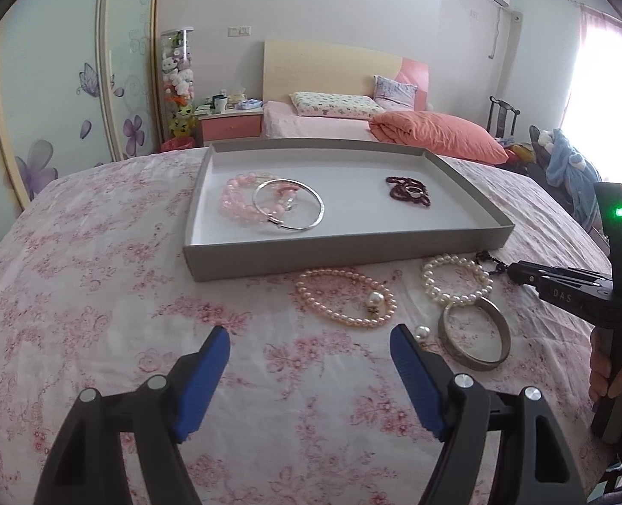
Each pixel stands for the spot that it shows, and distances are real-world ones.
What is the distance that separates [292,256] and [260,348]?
67mm

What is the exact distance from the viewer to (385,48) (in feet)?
5.630

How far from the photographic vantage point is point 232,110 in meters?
1.652

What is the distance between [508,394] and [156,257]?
24.4 centimetres

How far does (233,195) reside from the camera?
0.254 metres

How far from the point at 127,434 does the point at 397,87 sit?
96.22 inches

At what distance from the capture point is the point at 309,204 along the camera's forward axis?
0.266 meters

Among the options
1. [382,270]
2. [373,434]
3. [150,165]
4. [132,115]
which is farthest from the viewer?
[132,115]

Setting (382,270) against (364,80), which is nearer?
(382,270)

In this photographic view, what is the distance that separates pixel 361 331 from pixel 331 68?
222.0 cm

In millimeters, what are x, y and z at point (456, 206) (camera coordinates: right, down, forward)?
(191, -62, 304)

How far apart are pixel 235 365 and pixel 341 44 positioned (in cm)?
232.9

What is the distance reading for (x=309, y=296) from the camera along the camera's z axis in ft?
0.586

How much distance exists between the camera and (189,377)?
2.86 inches

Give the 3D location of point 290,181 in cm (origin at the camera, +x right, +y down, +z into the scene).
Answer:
(-2.2, -7.5, 27.1)

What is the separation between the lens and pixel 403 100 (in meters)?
1.892

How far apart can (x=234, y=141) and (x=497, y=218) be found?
340mm

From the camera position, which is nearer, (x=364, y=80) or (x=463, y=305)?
(x=463, y=305)

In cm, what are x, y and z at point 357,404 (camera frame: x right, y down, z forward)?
(2.6, 8.5, 12.8)

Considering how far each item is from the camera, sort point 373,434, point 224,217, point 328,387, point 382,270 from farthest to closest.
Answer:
point 224,217 > point 382,270 > point 328,387 > point 373,434

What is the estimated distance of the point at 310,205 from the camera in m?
0.265

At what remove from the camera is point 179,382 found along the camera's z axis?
0.228ft

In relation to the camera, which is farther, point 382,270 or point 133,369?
point 382,270
